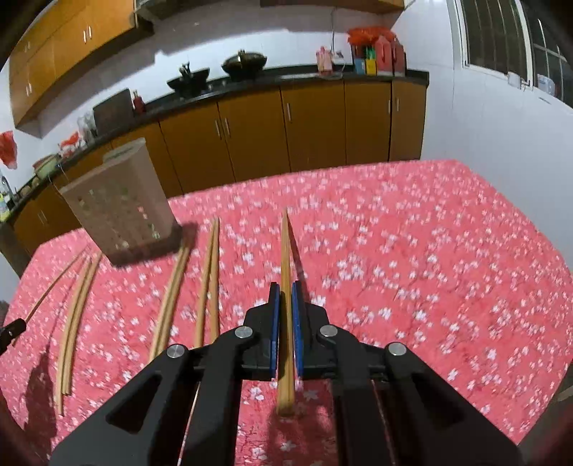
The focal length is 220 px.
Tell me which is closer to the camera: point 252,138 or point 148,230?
point 148,230

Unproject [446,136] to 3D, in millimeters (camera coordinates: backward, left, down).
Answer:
(-1225, -1214, -725)

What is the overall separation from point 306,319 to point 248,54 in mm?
1598

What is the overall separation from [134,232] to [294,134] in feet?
4.20

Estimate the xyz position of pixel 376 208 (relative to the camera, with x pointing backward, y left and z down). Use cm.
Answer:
(-29.6, -12.9, -3.4)

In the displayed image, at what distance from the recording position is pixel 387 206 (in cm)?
29.7

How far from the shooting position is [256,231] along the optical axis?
0.28 metres

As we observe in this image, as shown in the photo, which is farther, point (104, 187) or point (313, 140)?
point (313, 140)

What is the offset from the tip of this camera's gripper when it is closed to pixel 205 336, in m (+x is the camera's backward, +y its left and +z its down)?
(-0.050, 0.076, 0.059)

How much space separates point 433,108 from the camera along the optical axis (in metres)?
1.23

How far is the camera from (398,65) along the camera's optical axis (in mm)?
1243

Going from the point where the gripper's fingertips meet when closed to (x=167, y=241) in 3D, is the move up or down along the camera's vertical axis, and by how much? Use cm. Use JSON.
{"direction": "up", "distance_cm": 2.5}

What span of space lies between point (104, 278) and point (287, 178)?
350mm

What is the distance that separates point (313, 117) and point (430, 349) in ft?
4.62

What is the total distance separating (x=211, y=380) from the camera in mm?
53

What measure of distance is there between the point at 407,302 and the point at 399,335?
0.122 feet

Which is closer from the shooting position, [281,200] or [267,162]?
[281,200]

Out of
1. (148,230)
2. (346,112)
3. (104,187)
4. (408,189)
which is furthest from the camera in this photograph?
(346,112)

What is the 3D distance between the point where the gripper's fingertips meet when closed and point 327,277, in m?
0.10

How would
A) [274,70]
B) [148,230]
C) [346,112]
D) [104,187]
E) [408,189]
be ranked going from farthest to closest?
[274,70]
[346,112]
[408,189]
[148,230]
[104,187]

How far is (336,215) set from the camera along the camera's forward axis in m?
0.29

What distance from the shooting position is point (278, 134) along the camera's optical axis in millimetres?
1302

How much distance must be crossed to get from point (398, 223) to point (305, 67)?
71.85 inches

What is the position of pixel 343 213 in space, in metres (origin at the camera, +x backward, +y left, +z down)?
(-0.295, -0.078, -0.026)

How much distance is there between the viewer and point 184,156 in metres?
1.25

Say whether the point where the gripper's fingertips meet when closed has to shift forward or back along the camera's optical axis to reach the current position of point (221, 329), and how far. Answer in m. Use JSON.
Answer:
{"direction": "forward", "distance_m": 0.055}

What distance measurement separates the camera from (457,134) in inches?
43.73
